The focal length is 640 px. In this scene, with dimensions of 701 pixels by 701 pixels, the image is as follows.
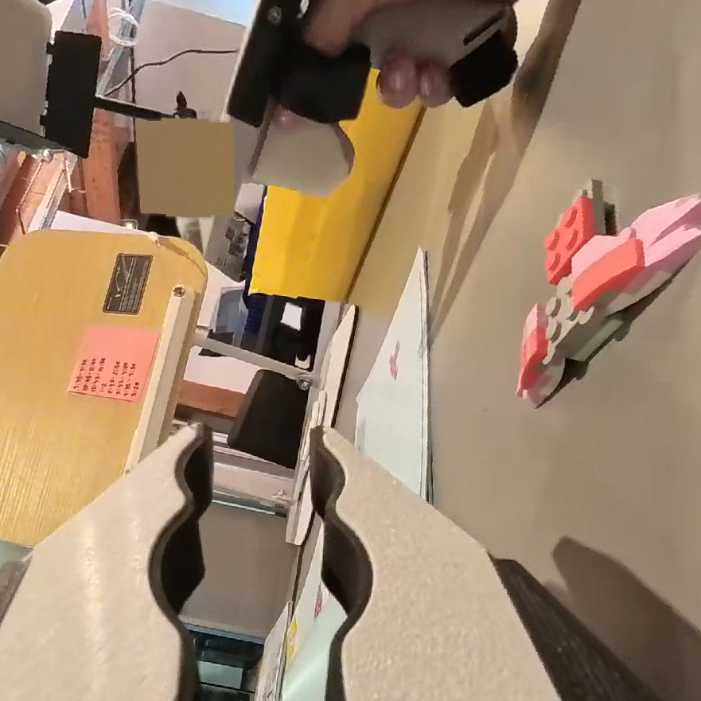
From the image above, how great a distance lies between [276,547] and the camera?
4.45m

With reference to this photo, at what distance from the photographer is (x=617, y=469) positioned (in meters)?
0.15

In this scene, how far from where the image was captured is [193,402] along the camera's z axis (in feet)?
10.62

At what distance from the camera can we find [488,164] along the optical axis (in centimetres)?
32.6

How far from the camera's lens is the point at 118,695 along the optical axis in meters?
0.06

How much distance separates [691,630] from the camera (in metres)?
0.11
